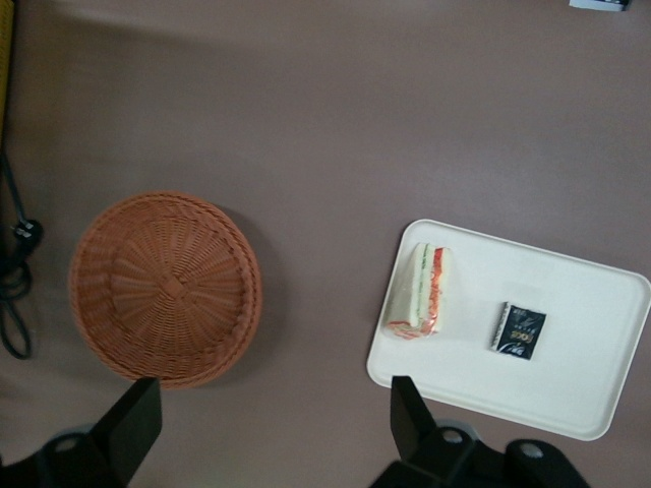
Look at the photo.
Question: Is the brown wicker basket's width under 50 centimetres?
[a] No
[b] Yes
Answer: b

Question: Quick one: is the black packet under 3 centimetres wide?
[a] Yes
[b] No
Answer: b

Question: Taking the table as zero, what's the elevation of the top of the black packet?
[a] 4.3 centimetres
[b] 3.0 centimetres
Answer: b

